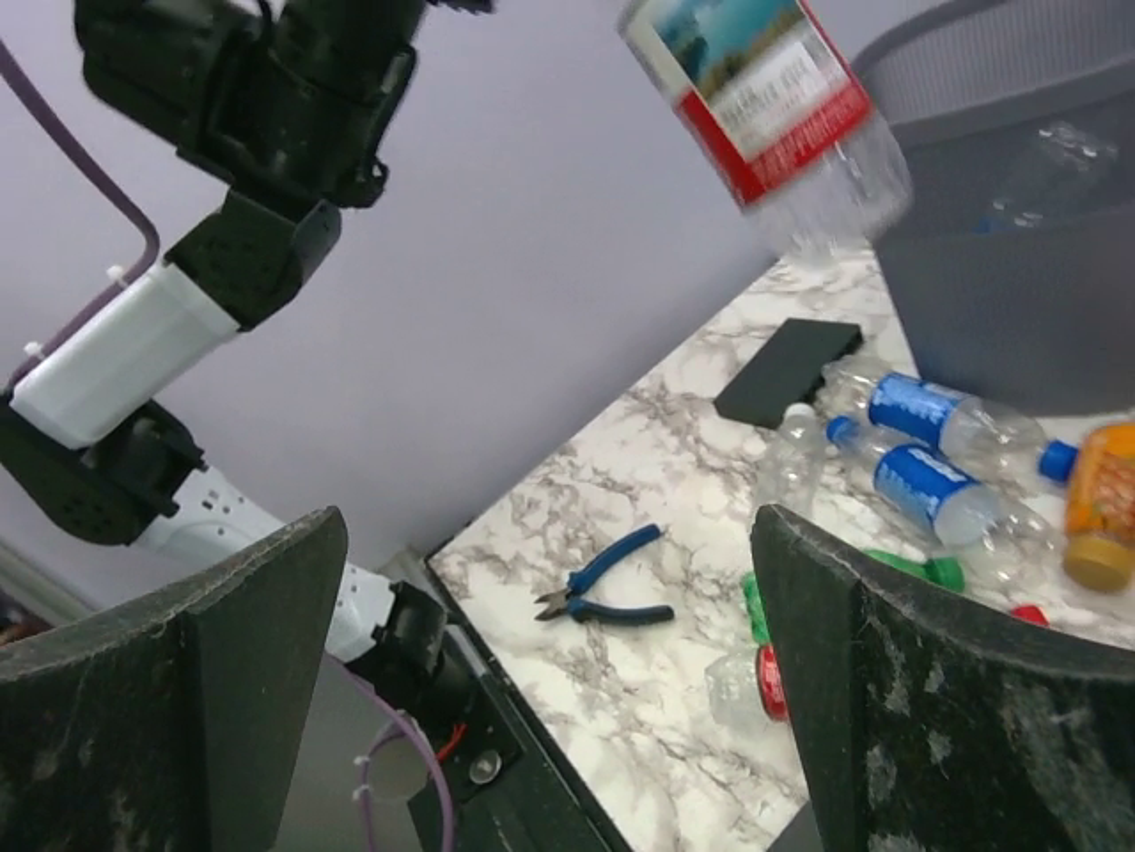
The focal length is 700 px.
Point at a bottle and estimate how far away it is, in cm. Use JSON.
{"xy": [999, 540], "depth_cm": 48.8}
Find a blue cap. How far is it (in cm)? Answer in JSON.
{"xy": [1057, 460], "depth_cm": 52.7}
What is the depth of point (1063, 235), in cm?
47.9
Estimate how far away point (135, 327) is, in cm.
38.7
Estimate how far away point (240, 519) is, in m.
0.521
